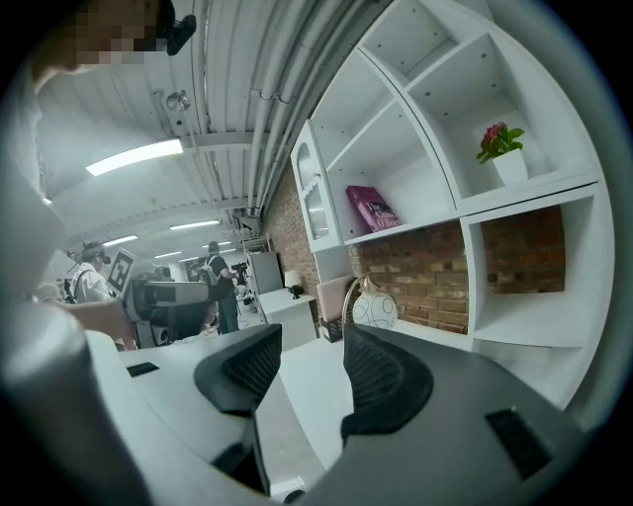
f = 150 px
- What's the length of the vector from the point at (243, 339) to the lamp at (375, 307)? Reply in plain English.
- The point at (243, 339) and the lamp at (375, 307) sit about 0.38 m from each other.
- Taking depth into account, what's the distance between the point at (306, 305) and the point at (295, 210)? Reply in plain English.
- As the crow flies, the point at (306, 305) to the point at (295, 210) is 1.14 m.
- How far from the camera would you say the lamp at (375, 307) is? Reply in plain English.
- In this image, the depth of the lamp at (375, 307) is roughly 0.37 m.
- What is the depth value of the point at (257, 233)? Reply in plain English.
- In camera coordinates, the point at (257, 233) has a depth of 3.99 m.
